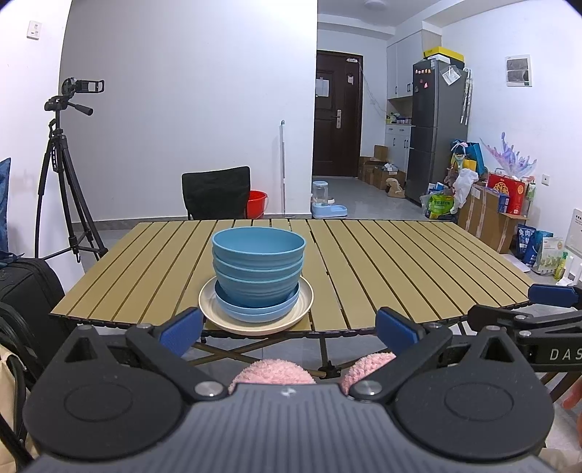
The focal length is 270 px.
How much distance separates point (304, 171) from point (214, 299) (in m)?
1.755

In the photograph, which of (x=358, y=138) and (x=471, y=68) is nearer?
(x=471, y=68)

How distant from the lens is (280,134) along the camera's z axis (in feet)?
6.365

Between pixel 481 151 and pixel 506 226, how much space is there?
1039 millimetres

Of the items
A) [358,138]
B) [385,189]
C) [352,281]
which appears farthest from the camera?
[358,138]

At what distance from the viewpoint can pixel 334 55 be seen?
3554 millimetres

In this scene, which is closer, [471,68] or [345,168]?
[471,68]

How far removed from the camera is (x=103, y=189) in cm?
196.7

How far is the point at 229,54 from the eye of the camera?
1.640m

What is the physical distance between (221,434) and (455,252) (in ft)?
2.633

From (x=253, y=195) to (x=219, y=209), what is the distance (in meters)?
0.779

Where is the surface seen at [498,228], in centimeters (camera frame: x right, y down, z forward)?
(161.0, -12.5, 167.3)

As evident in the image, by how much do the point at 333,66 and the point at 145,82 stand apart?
310.1 centimetres

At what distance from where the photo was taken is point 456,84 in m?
2.267

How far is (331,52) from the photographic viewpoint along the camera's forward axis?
3529mm

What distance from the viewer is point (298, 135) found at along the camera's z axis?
1.954 meters

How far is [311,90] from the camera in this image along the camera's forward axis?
5.958 ft

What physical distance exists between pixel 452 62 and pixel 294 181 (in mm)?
2481

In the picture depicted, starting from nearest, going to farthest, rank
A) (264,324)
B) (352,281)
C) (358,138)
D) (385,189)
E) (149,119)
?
(264,324)
(352,281)
(149,119)
(385,189)
(358,138)

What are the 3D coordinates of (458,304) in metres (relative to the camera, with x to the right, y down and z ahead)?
(0.333, 0.119, 0.462)

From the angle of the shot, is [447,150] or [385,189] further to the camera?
[385,189]

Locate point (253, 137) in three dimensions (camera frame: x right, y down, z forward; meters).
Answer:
(-0.286, -0.809, 1.932)

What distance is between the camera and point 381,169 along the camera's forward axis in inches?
147.57
